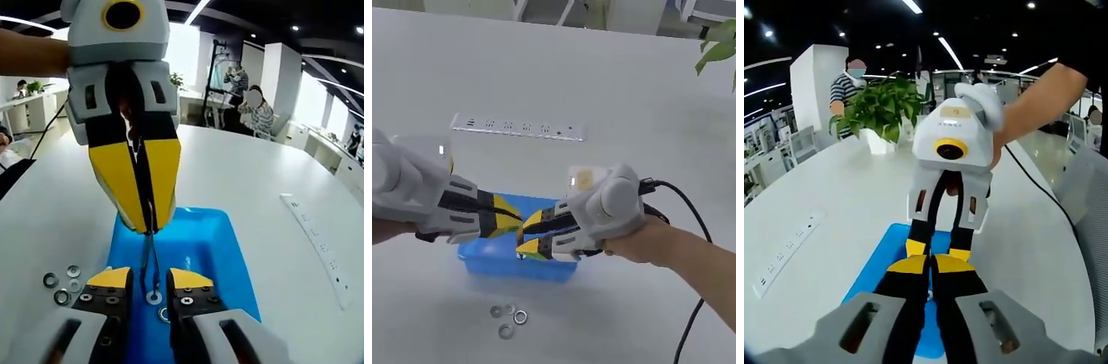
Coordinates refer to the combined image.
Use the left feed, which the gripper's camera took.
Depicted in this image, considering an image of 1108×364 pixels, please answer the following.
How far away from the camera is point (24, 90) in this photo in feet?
6.720

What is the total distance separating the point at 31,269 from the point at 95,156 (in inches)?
6.78

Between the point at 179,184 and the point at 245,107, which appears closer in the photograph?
the point at 179,184

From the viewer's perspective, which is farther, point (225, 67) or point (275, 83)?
point (275, 83)

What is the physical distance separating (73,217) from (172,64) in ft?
13.116

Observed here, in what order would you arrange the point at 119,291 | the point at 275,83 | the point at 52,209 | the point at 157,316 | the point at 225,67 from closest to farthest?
the point at 119,291
the point at 157,316
the point at 52,209
the point at 225,67
the point at 275,83

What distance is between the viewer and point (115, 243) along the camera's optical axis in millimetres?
145

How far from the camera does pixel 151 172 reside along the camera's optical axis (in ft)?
0.286

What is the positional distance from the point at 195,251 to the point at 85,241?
0.445ft

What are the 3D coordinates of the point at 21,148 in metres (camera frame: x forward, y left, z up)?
(0.680, 0.897, 0.213)

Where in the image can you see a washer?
(155,297)

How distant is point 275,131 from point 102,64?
2210 mm

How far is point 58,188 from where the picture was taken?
25.1 cm

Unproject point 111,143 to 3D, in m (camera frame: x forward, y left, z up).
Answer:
(0.084, 0.036, 0.020)

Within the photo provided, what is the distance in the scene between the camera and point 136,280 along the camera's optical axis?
6.15 inches

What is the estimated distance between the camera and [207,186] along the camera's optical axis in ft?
1.106

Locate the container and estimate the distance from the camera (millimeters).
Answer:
[209,236], 209 millimeters

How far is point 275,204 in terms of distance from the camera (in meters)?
0.331

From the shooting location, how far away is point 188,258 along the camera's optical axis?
0.639 feet
